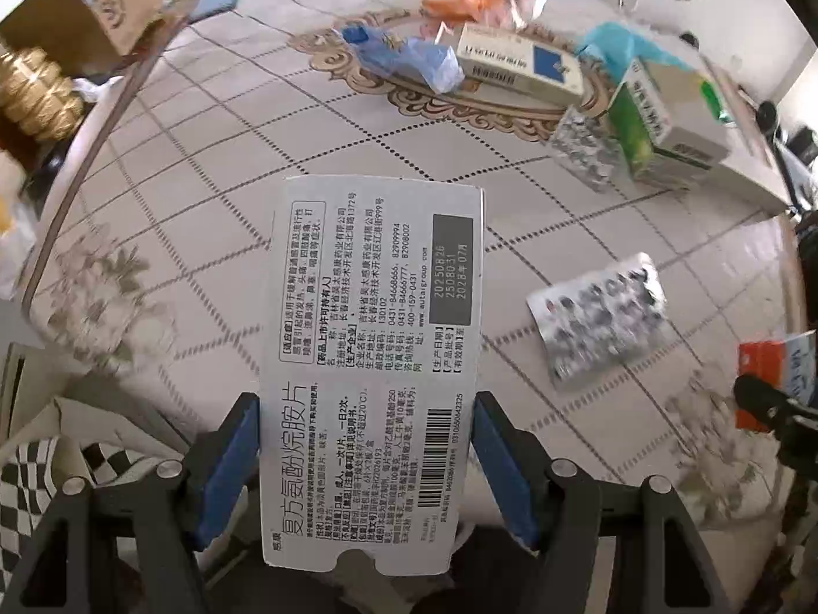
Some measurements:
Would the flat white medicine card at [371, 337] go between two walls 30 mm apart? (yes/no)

no

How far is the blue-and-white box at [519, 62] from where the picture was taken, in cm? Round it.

Its depth is about 26 cm.

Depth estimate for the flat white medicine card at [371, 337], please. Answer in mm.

Its depth is about 106 mm.

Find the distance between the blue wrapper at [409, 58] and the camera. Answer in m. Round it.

The blue wrapper at [409, 58] sits about 0.26 m away.

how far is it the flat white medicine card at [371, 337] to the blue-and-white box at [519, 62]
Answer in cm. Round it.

They're about 33 cm apart.

